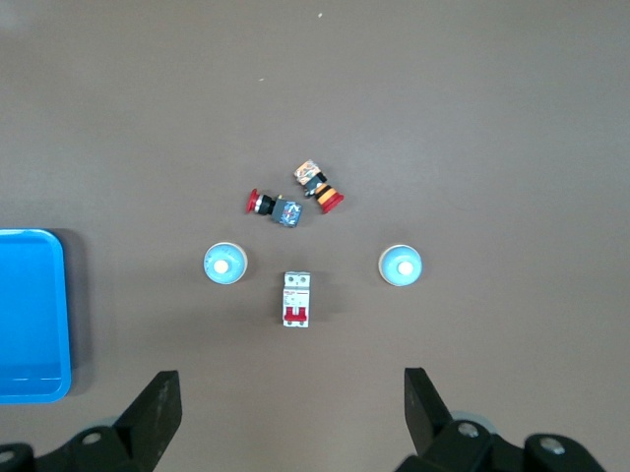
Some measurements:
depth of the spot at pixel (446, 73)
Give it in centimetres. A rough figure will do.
Roughly 57 cm
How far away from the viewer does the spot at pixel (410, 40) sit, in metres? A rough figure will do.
Roughly 0.56 m
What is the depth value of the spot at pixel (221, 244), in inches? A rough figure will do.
Roughly 22 in
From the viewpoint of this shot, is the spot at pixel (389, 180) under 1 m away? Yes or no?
Yes
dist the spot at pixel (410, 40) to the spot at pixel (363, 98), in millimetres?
Roughly 110 mm
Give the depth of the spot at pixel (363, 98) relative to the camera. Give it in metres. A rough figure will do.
Roughly 0.57 m
